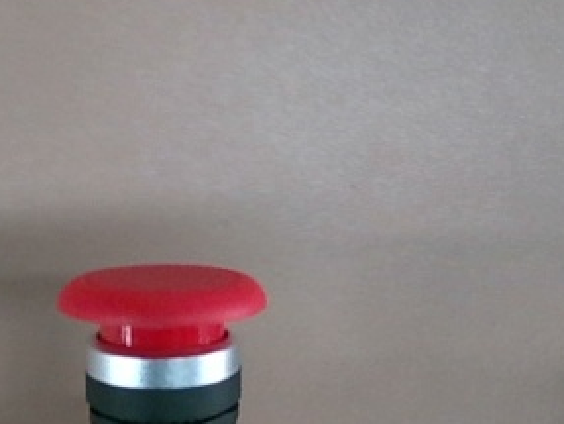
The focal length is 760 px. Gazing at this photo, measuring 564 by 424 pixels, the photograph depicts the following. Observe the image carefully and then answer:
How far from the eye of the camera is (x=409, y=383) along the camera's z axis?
249 millimetres

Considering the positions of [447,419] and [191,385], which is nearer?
[191,385]

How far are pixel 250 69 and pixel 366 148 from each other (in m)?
0.044

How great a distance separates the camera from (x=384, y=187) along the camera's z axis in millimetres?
245

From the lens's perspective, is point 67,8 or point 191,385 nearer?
point 191,385

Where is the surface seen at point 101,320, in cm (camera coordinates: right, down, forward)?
(-3.3, 2.0, 13.5)

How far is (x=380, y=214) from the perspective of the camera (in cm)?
24.5

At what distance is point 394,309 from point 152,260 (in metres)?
0.079

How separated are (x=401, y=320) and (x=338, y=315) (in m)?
0.021

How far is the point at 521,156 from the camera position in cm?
24.9

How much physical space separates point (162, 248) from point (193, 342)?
103mm

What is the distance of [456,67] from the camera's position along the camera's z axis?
24.5 cm

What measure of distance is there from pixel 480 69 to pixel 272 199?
0.251 ft

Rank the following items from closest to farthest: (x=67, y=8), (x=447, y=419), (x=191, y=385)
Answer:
(x=191, y=385) → (x=67, y=8) → (x=447, y=419)

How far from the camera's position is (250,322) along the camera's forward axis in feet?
0.793

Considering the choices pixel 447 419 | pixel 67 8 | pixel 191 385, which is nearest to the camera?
pixel 191 385

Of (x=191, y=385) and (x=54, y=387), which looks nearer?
(x=191, y=385)

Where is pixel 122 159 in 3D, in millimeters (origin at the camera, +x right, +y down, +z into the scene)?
(-50, -16, 234)

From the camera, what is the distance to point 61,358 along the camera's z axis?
0.771 ft

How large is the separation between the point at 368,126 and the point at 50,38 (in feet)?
0.334

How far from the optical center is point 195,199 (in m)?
0.238

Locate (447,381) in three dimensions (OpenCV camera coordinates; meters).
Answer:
(0.053, 0.056, 0.250)

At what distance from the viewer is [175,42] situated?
23.4 cm
